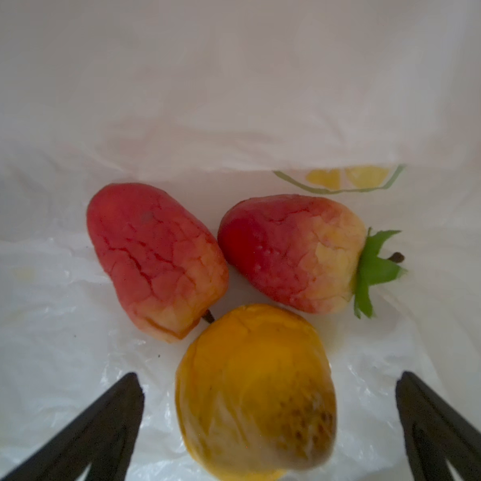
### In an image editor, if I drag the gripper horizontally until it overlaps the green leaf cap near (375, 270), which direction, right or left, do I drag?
Right.

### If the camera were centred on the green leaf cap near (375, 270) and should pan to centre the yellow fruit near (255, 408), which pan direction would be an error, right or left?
Right.

